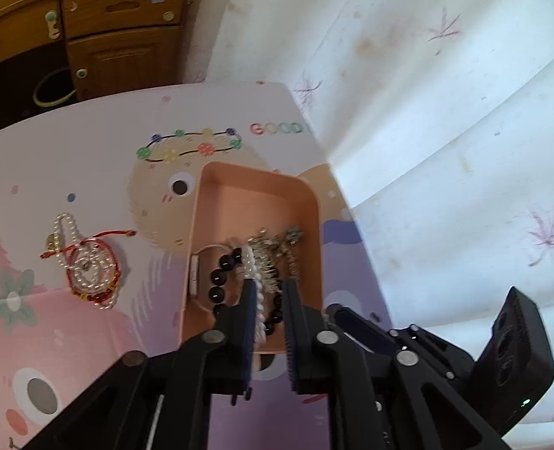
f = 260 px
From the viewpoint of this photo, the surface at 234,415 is 0.210m away.
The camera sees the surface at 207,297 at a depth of 0.220m.
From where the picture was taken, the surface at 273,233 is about 0.293m away.
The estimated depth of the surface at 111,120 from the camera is 0.260m.
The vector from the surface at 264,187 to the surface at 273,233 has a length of 0.053m.
